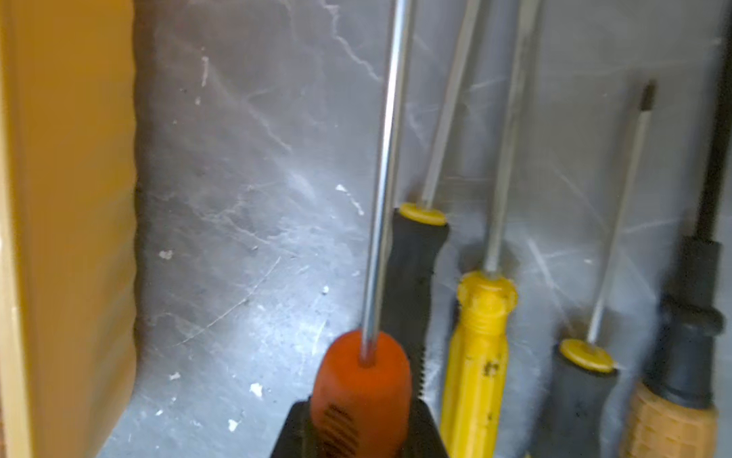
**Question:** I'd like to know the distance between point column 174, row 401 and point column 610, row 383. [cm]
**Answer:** 14.7 cm.

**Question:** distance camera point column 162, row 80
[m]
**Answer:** 0.141 m.

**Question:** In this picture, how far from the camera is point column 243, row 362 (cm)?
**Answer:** 16.8 cm.

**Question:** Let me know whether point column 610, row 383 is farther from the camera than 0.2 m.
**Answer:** No.

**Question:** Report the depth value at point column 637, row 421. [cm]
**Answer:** 14.5 cm.

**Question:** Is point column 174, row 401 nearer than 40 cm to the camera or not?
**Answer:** Yes.

